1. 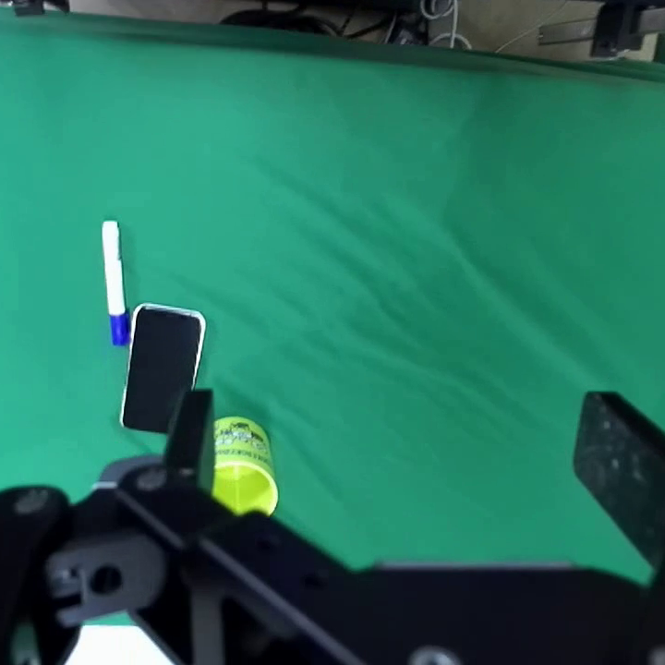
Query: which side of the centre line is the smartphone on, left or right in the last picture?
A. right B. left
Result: B
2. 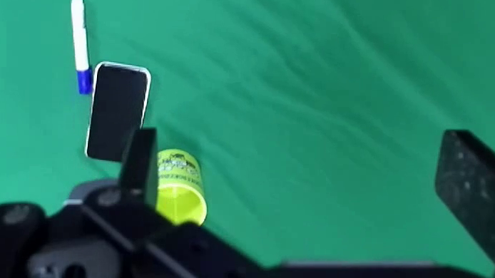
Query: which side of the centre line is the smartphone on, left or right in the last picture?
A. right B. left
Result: B
